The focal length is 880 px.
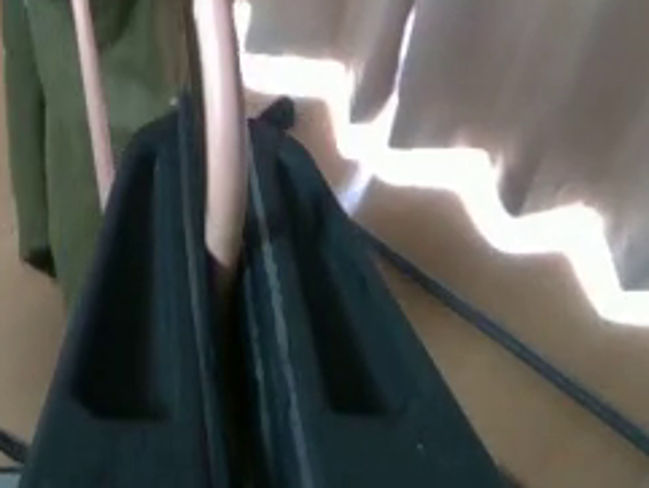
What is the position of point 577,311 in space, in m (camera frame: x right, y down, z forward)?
(0.303, 0.081, 1.166)

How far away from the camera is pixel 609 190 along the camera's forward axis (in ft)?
3.964

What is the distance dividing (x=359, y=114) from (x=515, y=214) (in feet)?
0.842

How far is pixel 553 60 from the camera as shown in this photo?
3.525 ft

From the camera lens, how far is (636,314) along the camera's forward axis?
116.8cm

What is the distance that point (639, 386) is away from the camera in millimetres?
1120

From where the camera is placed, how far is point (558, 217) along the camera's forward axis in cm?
124.0

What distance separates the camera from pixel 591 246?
1209 millimetres

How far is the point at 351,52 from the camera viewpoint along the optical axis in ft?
4.163

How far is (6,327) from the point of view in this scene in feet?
3.687

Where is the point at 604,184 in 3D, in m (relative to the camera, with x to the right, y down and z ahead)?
(0.351, -0.079, 1.210)

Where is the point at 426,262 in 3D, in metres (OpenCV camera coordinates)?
(0.125, 0.024, 1.185)

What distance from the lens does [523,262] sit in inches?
46.96
